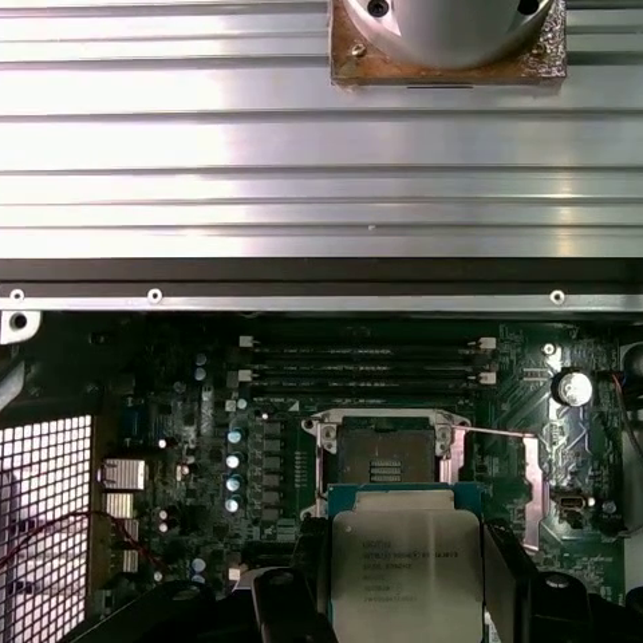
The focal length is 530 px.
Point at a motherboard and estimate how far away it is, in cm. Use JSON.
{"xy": [253, 411], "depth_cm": 32.7}
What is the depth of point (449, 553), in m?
0.148
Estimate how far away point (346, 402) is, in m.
0.325
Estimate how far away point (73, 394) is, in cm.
25.0
